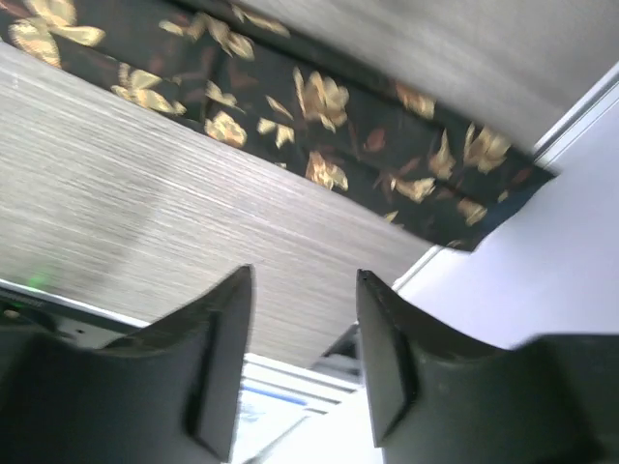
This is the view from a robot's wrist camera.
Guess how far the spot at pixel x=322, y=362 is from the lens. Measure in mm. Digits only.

373

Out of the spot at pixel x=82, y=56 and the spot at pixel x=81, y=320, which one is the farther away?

spot at pixel x=81, y=320

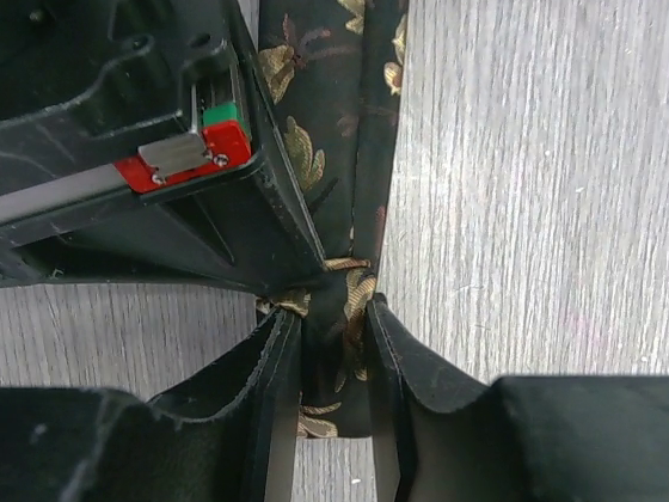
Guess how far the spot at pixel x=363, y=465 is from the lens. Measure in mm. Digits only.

183

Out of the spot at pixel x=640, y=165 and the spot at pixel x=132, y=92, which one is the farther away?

spot at pixel x=640, y=165

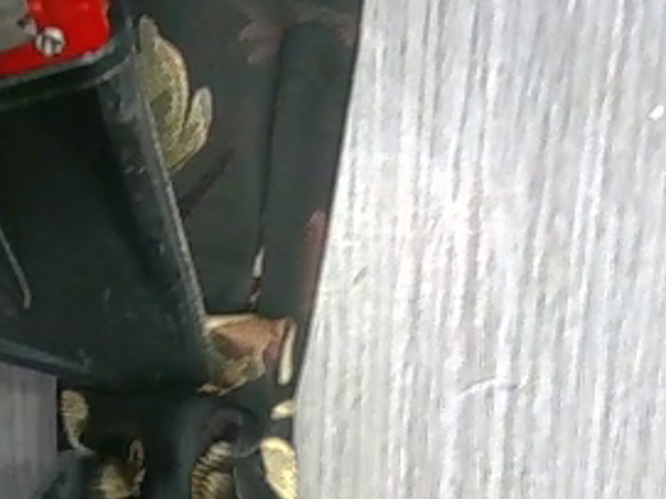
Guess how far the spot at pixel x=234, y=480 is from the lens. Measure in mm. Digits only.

144

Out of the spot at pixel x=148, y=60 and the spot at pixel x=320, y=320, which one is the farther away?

spot at pixel x=320, y=320

